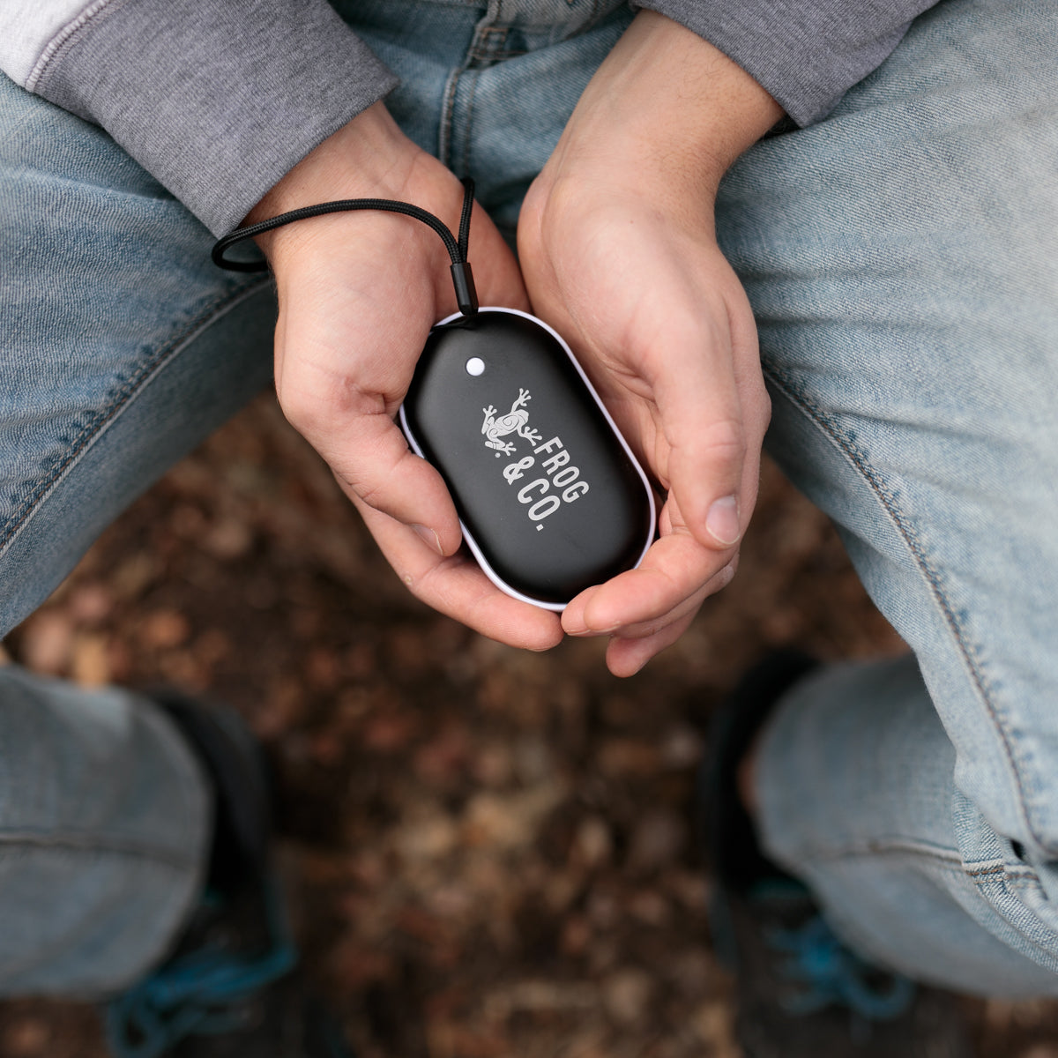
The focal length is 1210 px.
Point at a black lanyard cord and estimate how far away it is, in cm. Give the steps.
Position in the image: (386, 204)
Edges: (217, 240), (469, 242)
Size in pixels = sqrt((469 - 217)^2 + (242 - 240)^2) = 252 px
True size ≈ 7.7 cm
Depth = focal length * true size / size in pixels = 1210 * 7.7 / 252 = 37.0 cm
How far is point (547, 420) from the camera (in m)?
0.37
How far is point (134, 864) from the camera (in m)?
0.45
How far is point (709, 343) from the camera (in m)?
0.34
